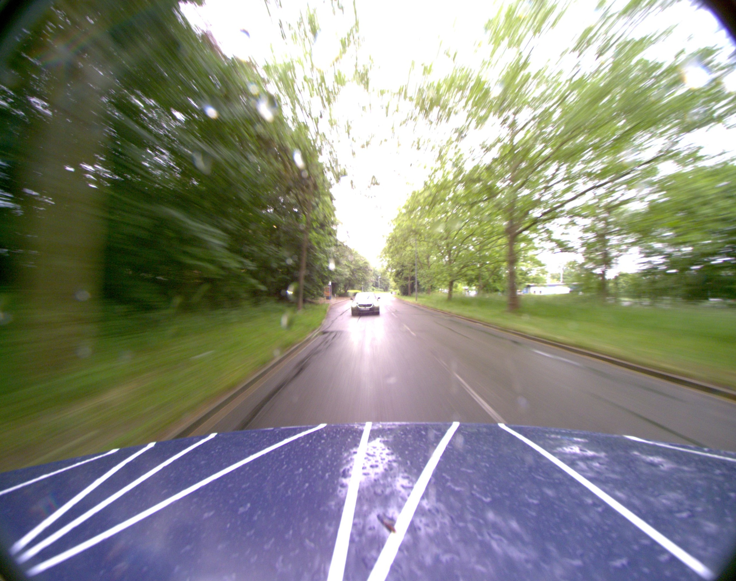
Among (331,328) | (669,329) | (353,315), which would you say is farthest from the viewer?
(353,315)

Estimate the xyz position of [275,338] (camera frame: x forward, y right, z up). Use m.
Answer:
(7.55, -2.74, -1.31)

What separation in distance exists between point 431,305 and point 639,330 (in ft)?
49.3

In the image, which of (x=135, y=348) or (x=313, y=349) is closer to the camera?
(x=135, y=348)

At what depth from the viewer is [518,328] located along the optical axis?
9.59 meters

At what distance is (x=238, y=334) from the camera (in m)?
7.55

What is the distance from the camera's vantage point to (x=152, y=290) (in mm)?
8048

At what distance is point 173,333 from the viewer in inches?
261

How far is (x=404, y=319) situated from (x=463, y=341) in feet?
20.3

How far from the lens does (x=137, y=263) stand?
7.70m

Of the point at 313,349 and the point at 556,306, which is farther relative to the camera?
the point at 556,306

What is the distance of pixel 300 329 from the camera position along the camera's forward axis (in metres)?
9.65

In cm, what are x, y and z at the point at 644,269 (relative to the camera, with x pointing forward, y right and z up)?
(2324, 2474, 216)

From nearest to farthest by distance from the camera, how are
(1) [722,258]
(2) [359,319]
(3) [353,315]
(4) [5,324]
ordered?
(4) [5,324] < (2) [359,319] < (3) [353,315] < (1) [722,258]

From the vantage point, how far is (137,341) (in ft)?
19.2

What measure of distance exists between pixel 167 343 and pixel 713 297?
33510 mm

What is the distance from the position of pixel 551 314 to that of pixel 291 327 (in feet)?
37.9

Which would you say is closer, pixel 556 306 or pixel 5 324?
pixel 5 324

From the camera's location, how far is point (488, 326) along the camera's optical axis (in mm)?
11095

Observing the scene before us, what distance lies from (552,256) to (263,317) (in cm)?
2502

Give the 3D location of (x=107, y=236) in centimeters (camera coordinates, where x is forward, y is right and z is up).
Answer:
(481, -488, 105)

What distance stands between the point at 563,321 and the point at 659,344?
383 centimetres

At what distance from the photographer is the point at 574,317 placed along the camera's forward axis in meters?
10.7
